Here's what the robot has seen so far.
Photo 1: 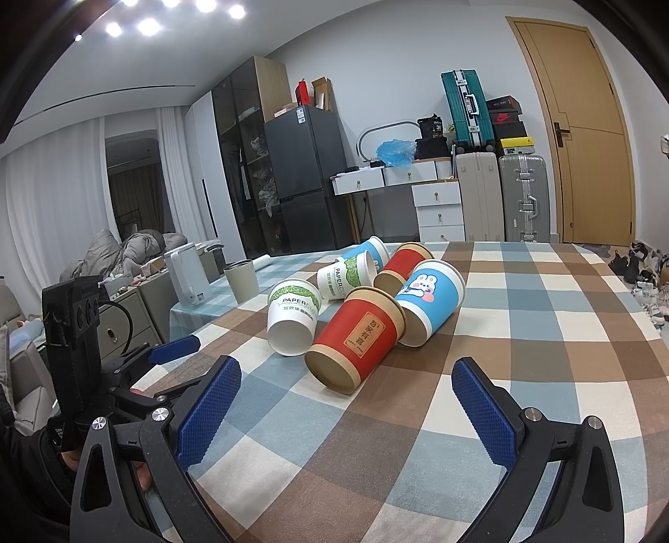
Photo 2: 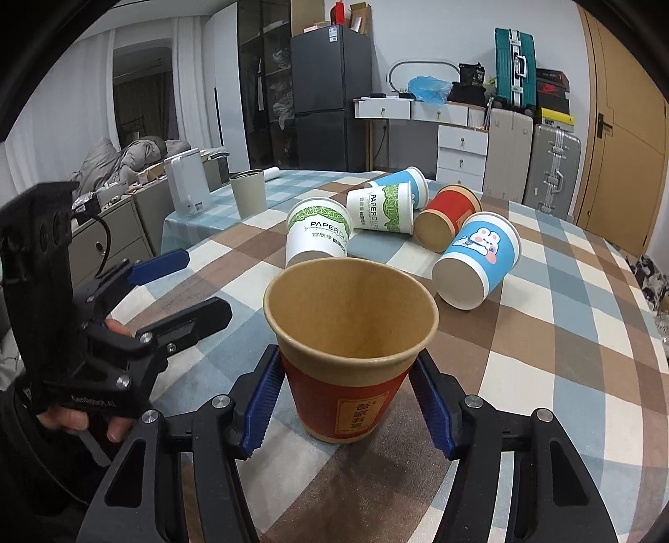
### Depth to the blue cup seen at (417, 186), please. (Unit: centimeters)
Maybe 37.6 cm.

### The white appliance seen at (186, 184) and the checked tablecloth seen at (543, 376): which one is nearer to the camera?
The checked tablecloth is closer.

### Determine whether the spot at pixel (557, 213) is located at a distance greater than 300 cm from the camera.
no

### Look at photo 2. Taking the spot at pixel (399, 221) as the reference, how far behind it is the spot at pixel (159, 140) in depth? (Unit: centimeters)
by 98.4 cm

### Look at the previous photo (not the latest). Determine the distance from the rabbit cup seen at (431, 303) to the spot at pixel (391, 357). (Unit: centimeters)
The distance is about 7.4 cm.

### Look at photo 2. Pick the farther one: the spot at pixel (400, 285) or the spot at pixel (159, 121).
That's the spot at pixel (159, 121).

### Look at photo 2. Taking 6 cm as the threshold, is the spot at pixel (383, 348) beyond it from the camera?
yes

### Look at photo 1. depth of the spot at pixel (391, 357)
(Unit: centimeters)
Depth: 27.6 cm.

